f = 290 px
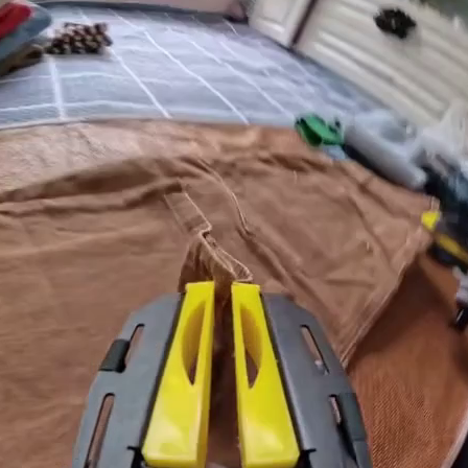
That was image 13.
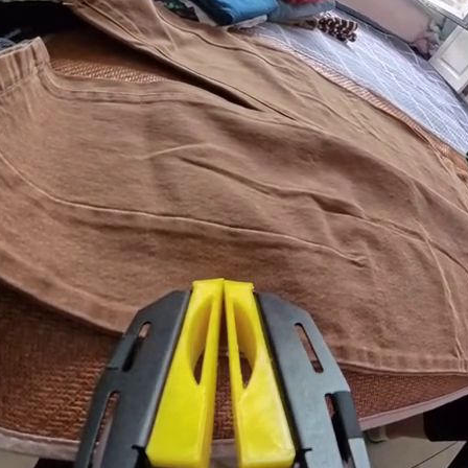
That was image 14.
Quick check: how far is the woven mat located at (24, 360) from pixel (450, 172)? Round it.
around 126 cm

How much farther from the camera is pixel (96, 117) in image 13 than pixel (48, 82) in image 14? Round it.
34 cm

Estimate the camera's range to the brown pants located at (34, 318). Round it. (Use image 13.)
around 29 cm

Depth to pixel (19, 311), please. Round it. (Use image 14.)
around 20 cm

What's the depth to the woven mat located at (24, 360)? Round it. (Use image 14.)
around 19 cm

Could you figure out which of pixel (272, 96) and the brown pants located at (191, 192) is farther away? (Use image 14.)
pixel (272, 96)

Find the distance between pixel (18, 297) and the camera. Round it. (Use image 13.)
around 30 cm

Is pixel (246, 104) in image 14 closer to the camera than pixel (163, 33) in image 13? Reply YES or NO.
YES

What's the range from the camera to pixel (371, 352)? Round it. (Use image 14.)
around 30 cm

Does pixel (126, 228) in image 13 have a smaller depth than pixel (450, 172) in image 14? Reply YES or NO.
YES

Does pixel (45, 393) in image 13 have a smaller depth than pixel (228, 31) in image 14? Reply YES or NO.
YES

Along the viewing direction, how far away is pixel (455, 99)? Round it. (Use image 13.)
around 149 cm

